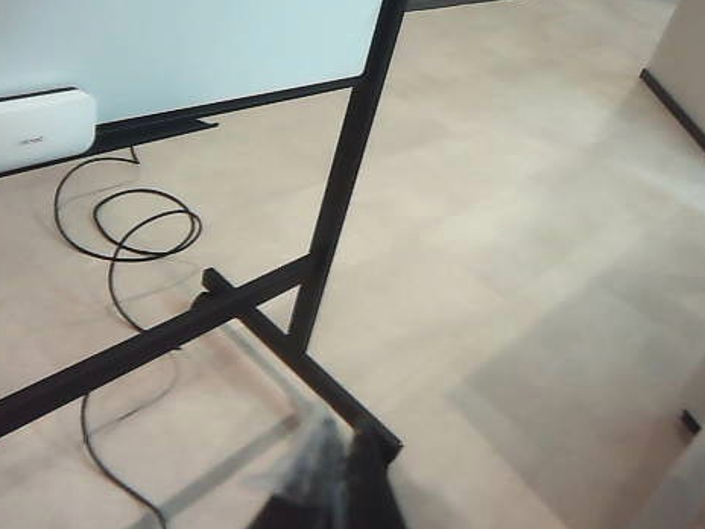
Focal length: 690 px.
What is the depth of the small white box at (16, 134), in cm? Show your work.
True size: about 6.0 cm
Endpoints: (10, 98), (22, 166)
Size in pixels = sqrt((22 - 10)^2 + (166 - 98)^2) = 69 px
Distance = focal length * true size / size in pixels = 690 * 6.0 / 69 = 60.0 cm
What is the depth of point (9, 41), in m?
0.568
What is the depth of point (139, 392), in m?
1.234
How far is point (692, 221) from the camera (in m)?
2.386
